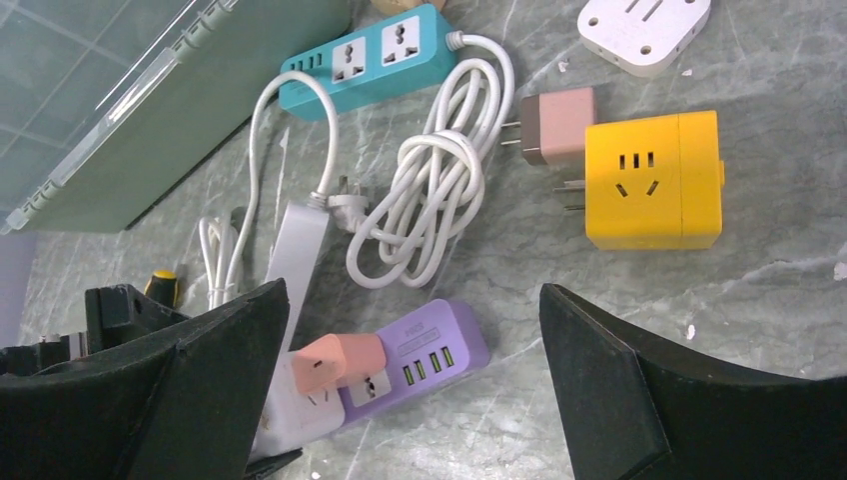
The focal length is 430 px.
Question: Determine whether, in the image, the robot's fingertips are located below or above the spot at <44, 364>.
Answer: above

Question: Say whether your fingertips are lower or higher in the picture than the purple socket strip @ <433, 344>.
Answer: higher

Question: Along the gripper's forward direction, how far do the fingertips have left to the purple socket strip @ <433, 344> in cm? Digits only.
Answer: 4.5

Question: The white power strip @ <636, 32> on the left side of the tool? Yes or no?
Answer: no

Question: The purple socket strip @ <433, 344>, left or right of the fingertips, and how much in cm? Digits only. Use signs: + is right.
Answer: 0.7

